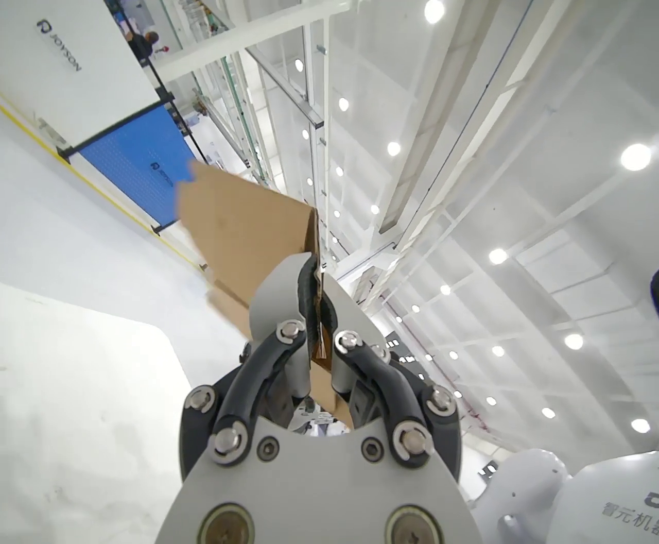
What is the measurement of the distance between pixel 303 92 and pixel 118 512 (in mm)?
5414

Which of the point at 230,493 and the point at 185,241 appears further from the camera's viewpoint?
the point at 185,241

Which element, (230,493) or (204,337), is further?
(204,337)

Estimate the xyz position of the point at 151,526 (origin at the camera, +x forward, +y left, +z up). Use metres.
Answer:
(0.324, 0.249, -0.363)

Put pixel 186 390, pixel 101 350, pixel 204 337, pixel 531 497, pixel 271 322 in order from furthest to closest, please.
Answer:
pixel 204 337, pixel 186 390, pixel 101 350, pixel 531 497, pixel 271 322

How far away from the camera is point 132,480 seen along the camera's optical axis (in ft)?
1.136

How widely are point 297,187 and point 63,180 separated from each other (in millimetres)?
5709

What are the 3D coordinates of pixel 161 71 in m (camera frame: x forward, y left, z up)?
(2.114, 1.462, 1.900)

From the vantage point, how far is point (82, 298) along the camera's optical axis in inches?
55.04

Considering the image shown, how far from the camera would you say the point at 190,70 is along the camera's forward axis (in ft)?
7.368

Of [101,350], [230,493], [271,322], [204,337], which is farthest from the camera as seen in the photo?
[204,337]

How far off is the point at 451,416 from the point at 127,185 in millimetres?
3521

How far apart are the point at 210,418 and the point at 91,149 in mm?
3218

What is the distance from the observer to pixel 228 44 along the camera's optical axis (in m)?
2.237

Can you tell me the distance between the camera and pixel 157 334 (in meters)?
0.675

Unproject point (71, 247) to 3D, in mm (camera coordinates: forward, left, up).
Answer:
(1539, 1660, 208)

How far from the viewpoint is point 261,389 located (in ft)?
0.247

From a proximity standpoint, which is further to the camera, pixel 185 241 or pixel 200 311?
pixel 185 241

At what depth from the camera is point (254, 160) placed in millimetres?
6631

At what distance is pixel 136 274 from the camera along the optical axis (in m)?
2.205

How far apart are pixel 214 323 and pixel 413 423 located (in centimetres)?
378.7

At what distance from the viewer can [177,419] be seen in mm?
534

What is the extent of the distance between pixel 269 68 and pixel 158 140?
2752 millimetres
